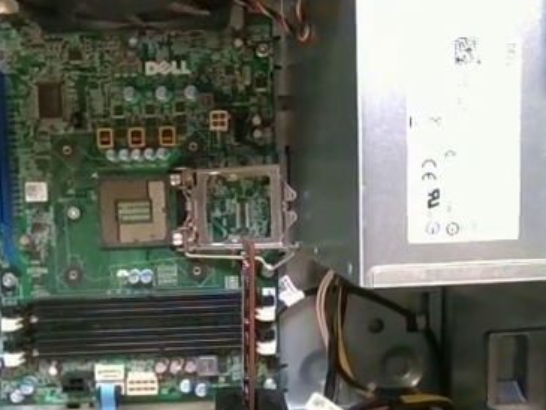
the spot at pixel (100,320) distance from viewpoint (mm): 346
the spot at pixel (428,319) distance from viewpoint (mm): 391
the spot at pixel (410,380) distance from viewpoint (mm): 393
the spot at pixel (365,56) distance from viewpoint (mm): 222
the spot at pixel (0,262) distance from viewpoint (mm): 340
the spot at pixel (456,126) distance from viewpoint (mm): 228
